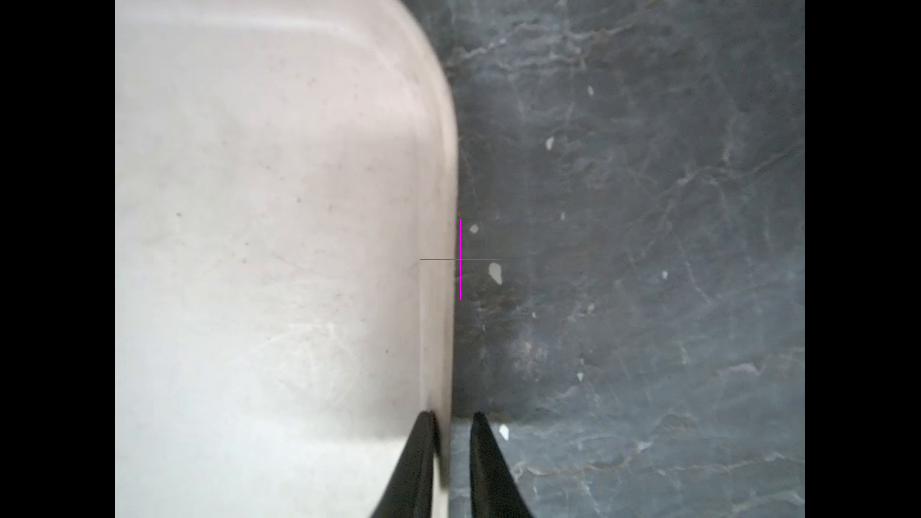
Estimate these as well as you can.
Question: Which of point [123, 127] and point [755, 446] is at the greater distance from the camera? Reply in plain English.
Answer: From the camera's viewpoint, the farther of point [123, 127] and point [755, 446] is point [755, 446].

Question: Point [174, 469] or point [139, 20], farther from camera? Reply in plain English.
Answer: Of point [174, 469] and point [139, 20], the more distant from the viewpoint is point [174, 469].

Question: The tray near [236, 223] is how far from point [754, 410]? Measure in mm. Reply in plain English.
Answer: As the crow flies, point [754, 410] to the tray near [236, 223] is 183 millimetres.

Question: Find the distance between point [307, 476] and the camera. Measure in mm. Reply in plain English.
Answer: Point [307, 476] has a depth from the camera of 102 millimetres.

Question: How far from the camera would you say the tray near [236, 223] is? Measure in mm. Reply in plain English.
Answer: Seen from the camera, the tray near [236, 223] lies at a depth of 79 millimetres.

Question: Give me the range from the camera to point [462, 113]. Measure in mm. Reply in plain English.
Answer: From where the picture was taken, point [462, 113] is about 79 millimetres away.

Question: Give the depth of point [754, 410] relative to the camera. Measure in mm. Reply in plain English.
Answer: The camera is separated from point [754, 410] by 108 millimetres.

